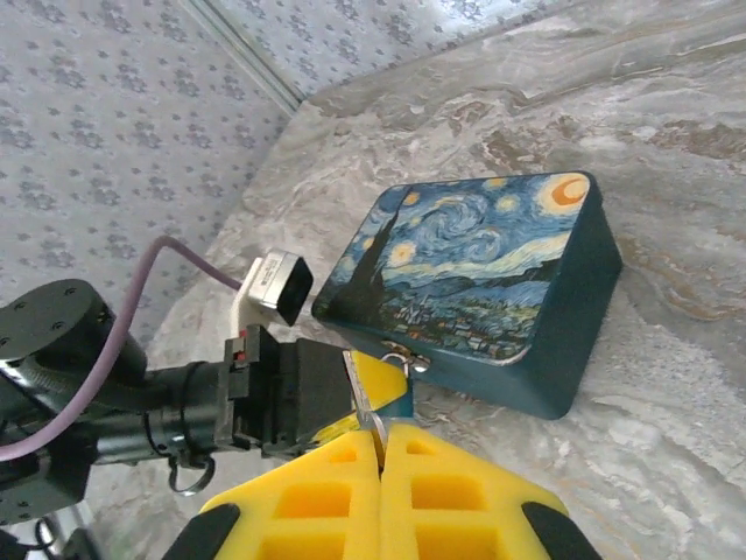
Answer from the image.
How far apart are the jaw tips and the dark teal box seen at (483, 274)?
Answer:
16.6 centimeters in a straight line.
